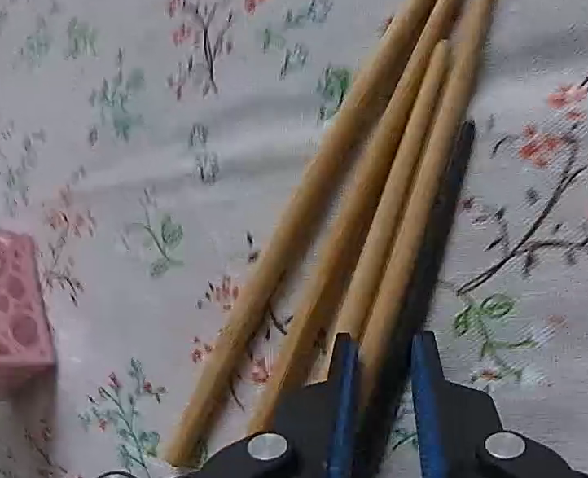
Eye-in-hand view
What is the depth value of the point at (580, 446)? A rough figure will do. 4 in
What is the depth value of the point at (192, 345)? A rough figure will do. 6 in
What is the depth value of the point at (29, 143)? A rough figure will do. 9 in
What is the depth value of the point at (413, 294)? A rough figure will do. 5 in
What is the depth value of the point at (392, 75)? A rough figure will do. 5 in
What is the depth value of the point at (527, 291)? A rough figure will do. 4 in
